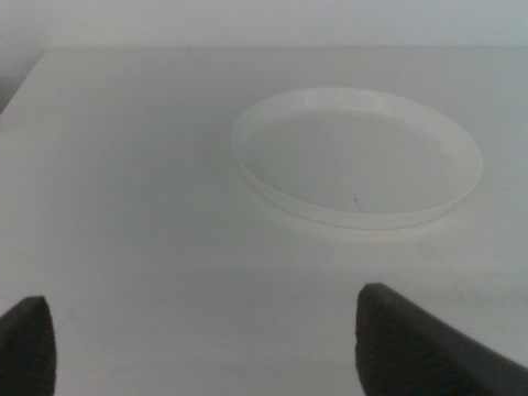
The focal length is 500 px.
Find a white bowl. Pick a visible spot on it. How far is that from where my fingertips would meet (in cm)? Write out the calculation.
Where the fingertips would meet: at (209, 328), depth ≈ 11.9 cm
White bowl: at (353, 155), depth ≈ 39.9 cm
Ahead = object depth - fingertip depth = 39.9 - 11.9 = 28.0 cm
Right of the fingertips ≈ 12.4 cm
Down from the fingertips ≈ -6.5 cm
Distance = sqrt(ahead^2 + right^2 + down^2) = sqrt(28.0^2 + 12.4^2 + (-6.5)^2) = 31.3 cm
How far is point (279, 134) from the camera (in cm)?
42.6
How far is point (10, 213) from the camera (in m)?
0.354
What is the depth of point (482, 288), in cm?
29.2
